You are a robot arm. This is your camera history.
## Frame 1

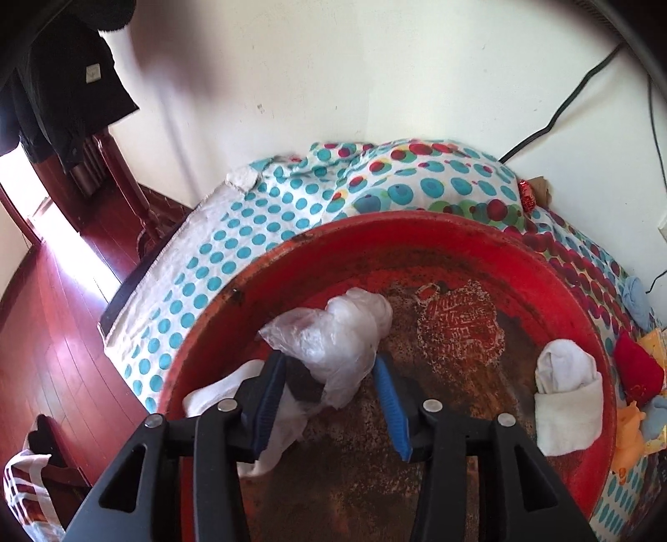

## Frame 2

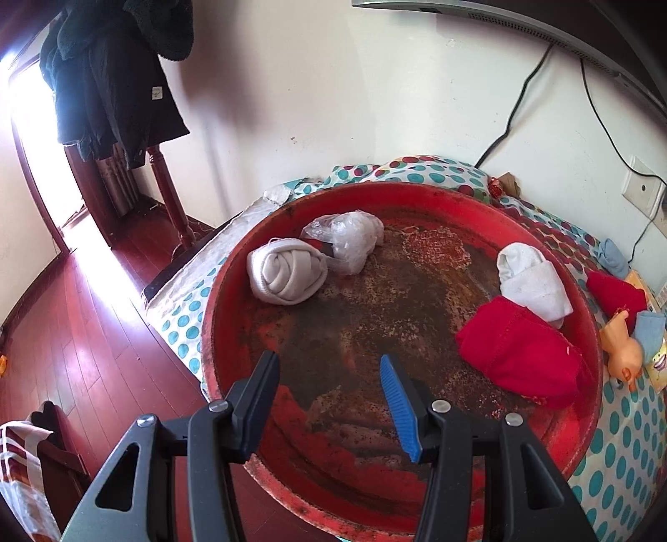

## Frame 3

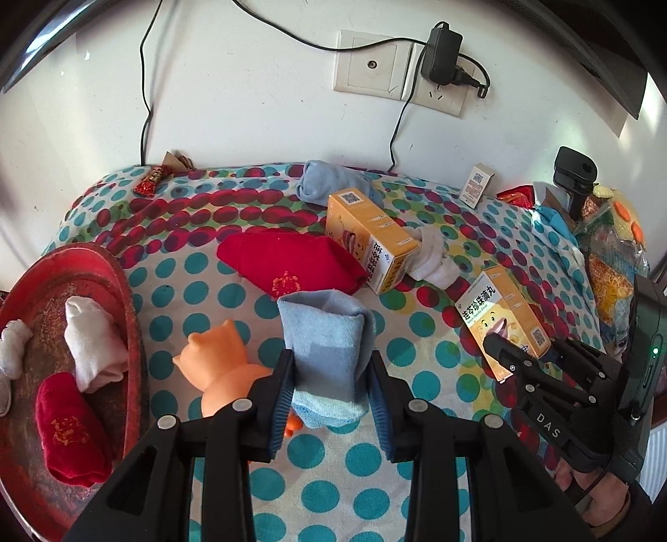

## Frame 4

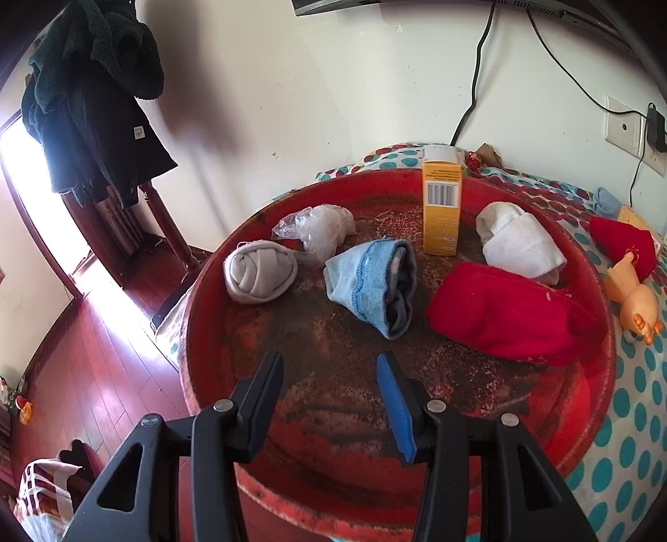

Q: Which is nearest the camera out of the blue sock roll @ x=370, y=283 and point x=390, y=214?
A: The blue sock roll @ x=370, y=283.
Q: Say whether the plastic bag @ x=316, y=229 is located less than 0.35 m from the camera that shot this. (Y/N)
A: Y.
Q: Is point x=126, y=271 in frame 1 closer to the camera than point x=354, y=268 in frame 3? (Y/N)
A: N.
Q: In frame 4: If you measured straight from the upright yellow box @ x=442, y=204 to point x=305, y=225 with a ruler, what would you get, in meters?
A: 0.112 m.
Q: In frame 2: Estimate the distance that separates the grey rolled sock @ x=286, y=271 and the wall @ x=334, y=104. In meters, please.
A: 0.478 m.
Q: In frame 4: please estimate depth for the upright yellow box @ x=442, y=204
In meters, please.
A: 0.176 m.
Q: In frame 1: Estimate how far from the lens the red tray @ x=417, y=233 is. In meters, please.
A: 0.179 m.
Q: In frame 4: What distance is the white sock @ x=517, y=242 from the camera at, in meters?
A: 0.153 m.
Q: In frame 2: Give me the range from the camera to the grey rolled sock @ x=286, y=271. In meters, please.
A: 0.176 m.
